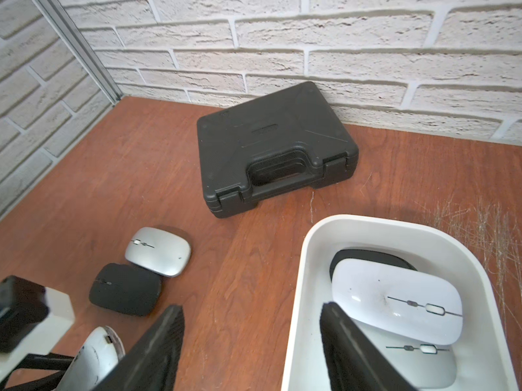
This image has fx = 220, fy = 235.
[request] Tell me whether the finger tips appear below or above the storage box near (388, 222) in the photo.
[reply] The finger tips appear below the storage box near (388, 222) in the photo.
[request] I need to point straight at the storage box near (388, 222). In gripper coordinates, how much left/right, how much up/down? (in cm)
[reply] Shift 14.9 cm to the right and 5.0 cm down.
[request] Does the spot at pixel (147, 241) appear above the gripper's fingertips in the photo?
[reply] Yes.
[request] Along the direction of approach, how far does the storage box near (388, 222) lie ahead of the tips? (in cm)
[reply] 14.3 cm in the pointing direction.
